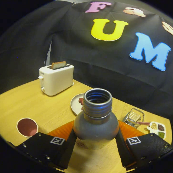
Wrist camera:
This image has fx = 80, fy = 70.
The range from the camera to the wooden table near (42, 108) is 34 cm.
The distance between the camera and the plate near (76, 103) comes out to 39 cm.
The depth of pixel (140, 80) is 51 cm.
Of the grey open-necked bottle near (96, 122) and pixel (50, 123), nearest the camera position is the grey open-necked bottle near (96, 122).
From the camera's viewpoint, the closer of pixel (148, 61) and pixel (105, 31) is pixel (148, 61).
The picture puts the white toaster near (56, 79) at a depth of 41 cm.
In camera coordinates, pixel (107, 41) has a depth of 52 cm.
